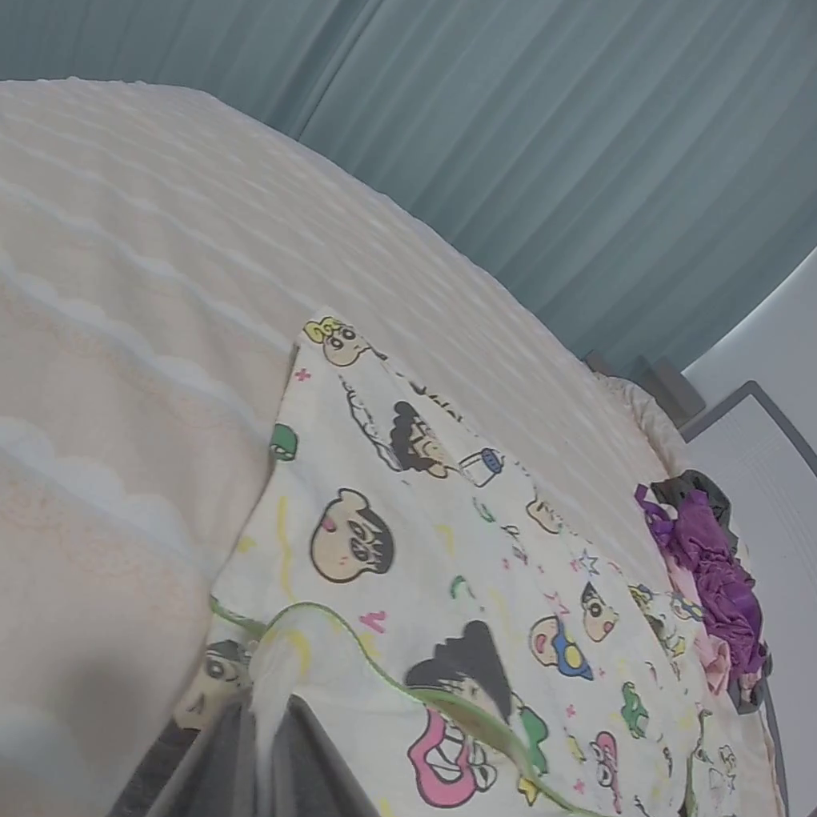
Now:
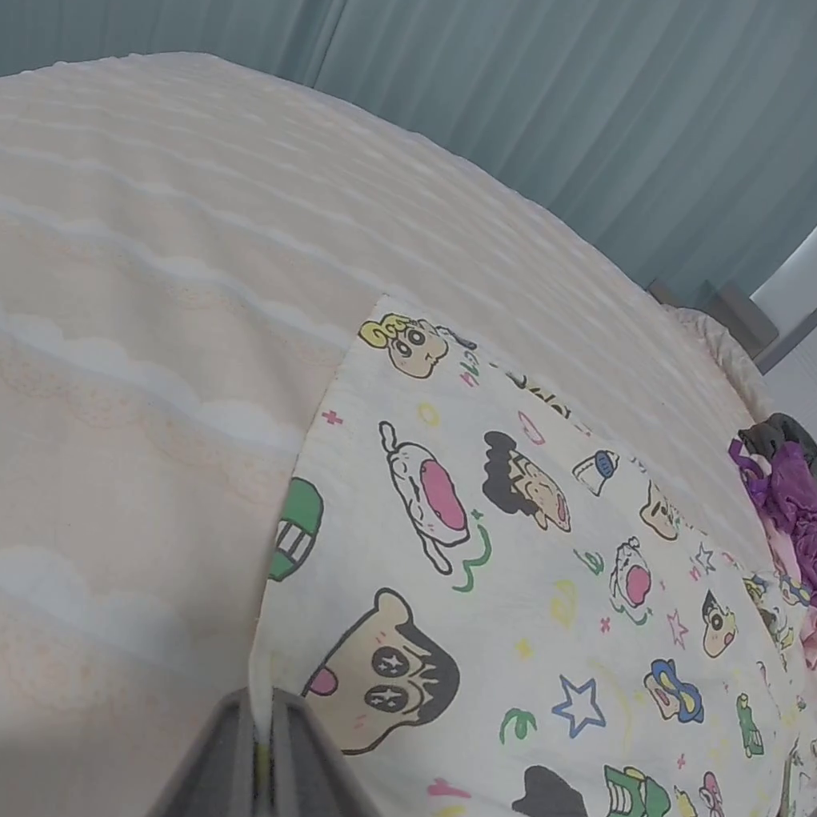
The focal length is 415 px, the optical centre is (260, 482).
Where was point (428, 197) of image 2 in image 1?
[376, 248]
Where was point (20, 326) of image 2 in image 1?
[27, 281]
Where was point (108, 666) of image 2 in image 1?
[61, 502]
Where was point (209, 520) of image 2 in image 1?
[150, 426]
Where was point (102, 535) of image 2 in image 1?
[71, 420]
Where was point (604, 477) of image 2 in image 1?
[492, 472]
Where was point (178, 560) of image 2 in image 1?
[124, 445]
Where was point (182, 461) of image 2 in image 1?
[136, 387]
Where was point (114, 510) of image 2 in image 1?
[82, 407]
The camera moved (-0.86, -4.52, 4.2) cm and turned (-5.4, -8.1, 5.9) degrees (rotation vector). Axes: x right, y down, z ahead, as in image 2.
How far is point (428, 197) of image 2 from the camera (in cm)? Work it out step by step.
Same point in image 1: (376, 248)
Lens distortion: too large to triangulate
Estimated depth ~ 40.6 cm
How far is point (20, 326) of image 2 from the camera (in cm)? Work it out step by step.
Same point in image 1: (27, 281)
Lens distortion: too large to triangulate
Estimated depth ~ 13.8 cm
